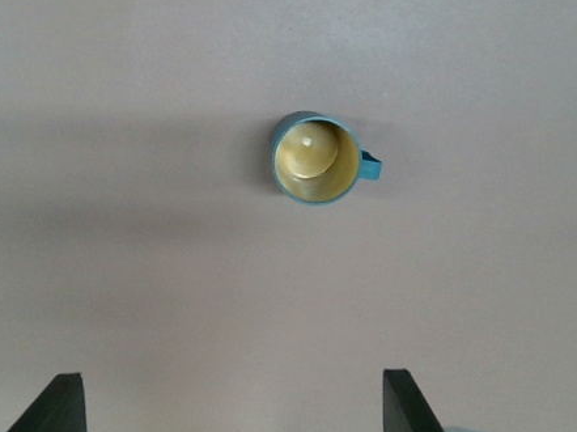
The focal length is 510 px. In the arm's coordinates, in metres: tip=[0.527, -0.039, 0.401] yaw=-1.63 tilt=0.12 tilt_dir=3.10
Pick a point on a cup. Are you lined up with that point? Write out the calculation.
Cup: at (321, 160)
Where the gripper would land: (252, 166)
Error right in the image ≈ 0.073 m
Error up in the image ≈ 0.008 m
Image right, in the arm's axes = (cos(yaw), sin(yaw)) = (cos(-1.63), sin(-1.63)) = (-0.059, -0.998)
Image up, in the arm's axes = (-sin(yaw), cos(yaw)) = (0.998, -0.059)
Move = error right · image right + error up · image up = 0.073 · (-0.059, -0.998) + 0.008 · (0.998, -0.059) = (0.004, -0.073) m
Goal = tip + move = (0.527, -0.039) + (0.004, -0.073) = (0.531, -0.112) m
Length of the move = √(0.004² + (-0.073)²) = 0.073 m
Lined up (within 0.02 m)? 0.073 ≥ 0.02, so no
